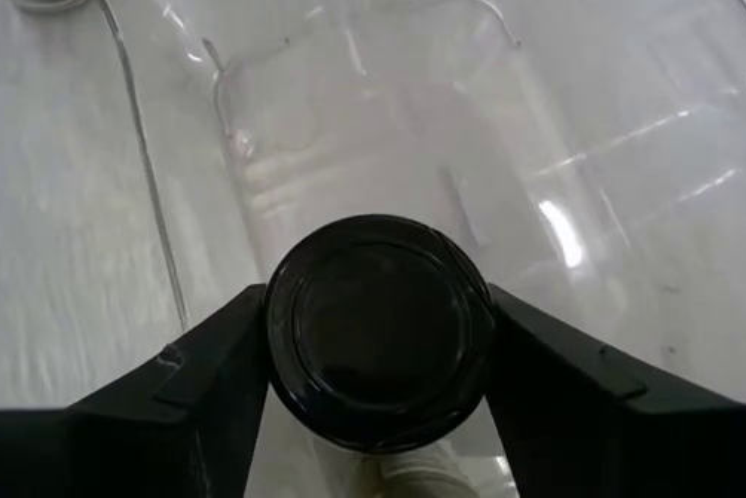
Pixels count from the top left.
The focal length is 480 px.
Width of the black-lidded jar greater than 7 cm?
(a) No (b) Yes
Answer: (a) No
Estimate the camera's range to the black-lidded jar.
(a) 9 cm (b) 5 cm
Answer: (a) 9 cm
